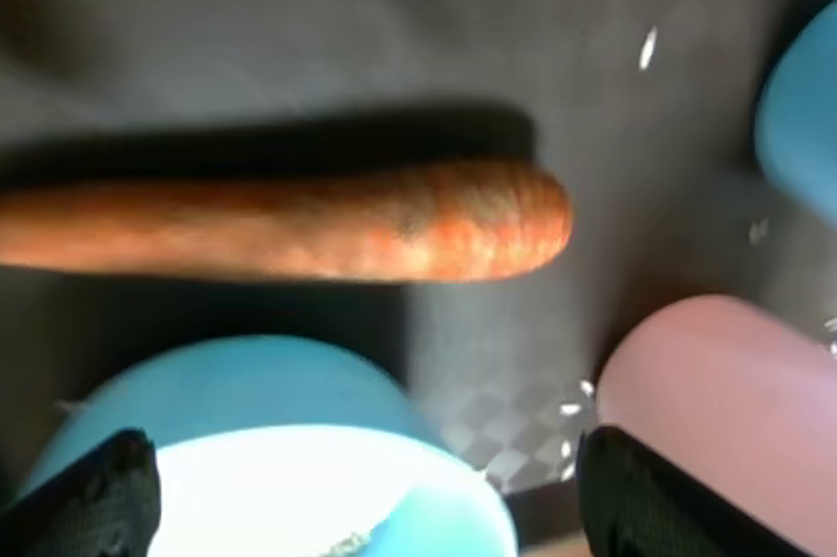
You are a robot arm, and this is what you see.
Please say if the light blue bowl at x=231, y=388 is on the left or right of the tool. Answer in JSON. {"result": "left"}
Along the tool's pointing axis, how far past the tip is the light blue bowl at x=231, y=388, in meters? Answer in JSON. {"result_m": 0.032}
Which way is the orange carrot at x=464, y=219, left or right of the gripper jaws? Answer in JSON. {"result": "right"}
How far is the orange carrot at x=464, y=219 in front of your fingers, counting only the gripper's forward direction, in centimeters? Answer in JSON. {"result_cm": 4.9}
